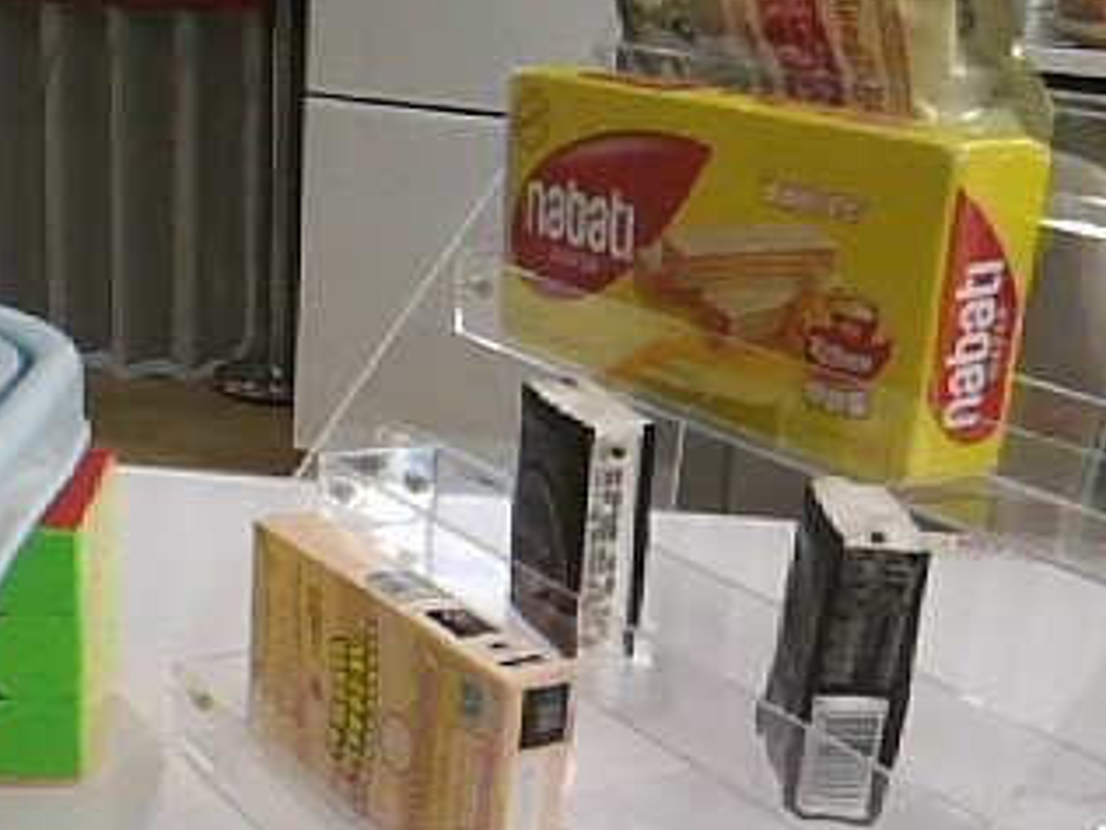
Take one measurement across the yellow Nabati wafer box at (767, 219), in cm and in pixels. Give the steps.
Real size ≈ 9.2 cm
Edge pixels: (736, 424), (785, 102)
Size in pixels = √((785 − 736)² + (424 − 102)²) = 326 px
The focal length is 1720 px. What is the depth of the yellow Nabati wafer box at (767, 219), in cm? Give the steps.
Depth = focal length × real size / size in pixels = 1720 × 9.2 / 326 = 48.5 cm
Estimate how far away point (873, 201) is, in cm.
45.3
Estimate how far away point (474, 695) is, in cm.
48.2
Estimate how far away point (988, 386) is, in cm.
46.4
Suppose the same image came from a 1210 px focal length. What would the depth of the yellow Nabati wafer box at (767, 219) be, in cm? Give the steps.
Depth = focal length × real size / size in pixels = 1210 × 9.2 / 326 = 34.1 cm
